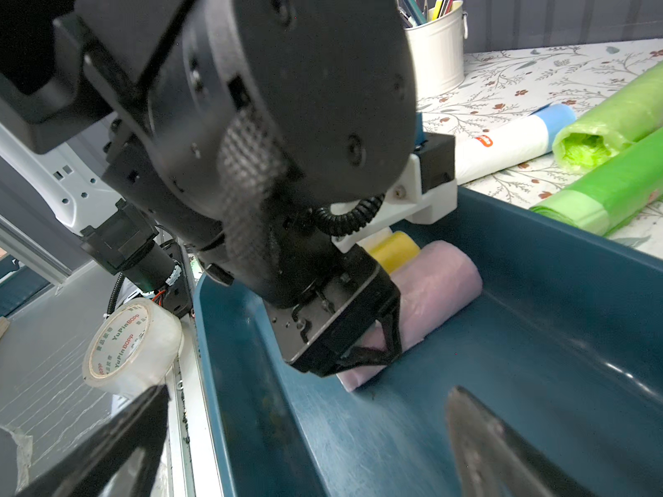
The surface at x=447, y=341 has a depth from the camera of 0.23 m.
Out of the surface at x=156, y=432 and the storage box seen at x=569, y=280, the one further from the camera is the storage box seen at x=569, y=280.
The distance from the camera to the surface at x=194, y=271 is 0.44 m.
